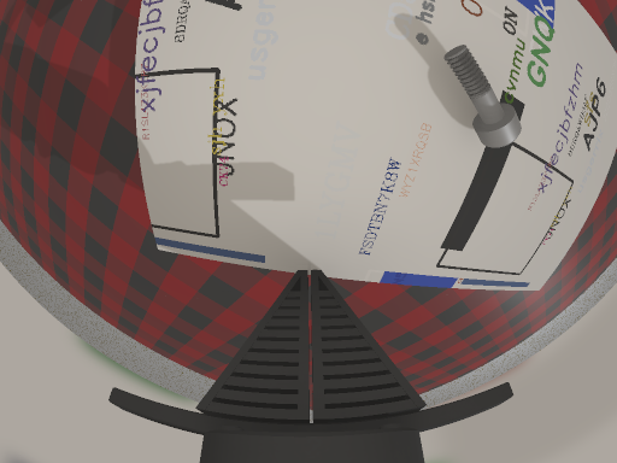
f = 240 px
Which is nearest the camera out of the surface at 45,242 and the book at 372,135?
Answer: The book at 372,135
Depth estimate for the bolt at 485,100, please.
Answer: 1.8 inches
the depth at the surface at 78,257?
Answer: 5.9 inches
